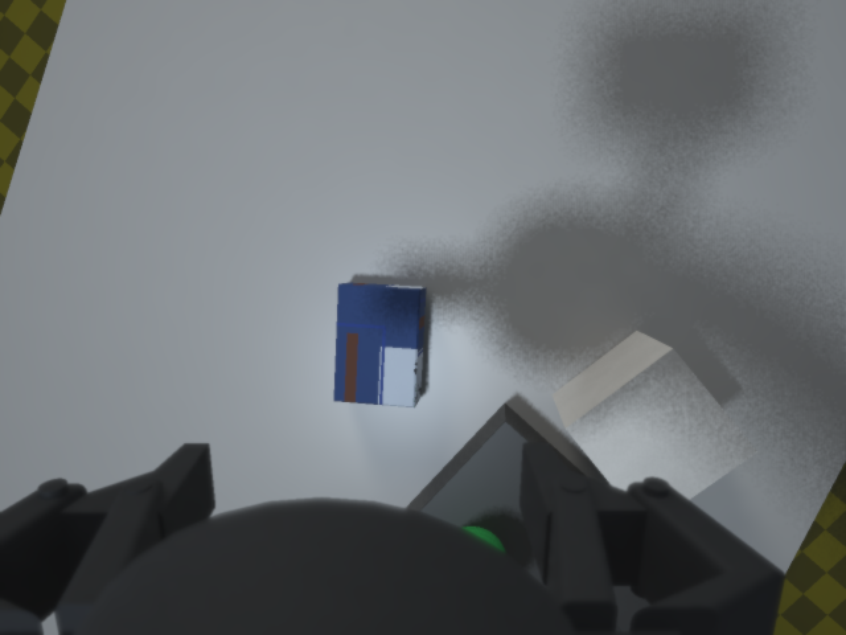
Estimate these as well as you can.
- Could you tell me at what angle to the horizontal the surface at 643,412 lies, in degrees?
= 0
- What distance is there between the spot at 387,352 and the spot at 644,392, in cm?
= 11.4
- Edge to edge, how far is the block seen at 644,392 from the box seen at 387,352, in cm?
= 6.5
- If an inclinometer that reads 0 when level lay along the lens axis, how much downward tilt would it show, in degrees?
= 81
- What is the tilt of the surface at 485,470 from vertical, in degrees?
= 90
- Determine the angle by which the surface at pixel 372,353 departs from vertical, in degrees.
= 90
